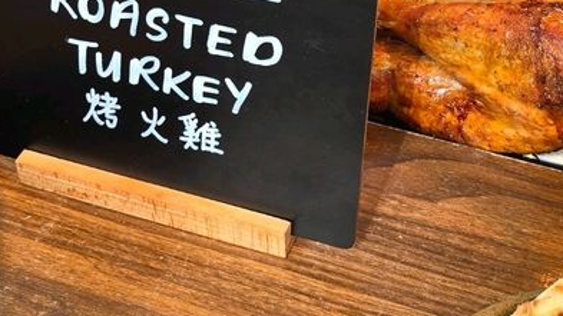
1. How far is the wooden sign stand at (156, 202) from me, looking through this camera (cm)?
84.5
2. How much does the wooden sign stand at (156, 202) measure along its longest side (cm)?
15.9
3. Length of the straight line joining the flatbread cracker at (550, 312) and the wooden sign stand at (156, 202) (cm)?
23.4
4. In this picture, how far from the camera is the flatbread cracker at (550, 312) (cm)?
74.4
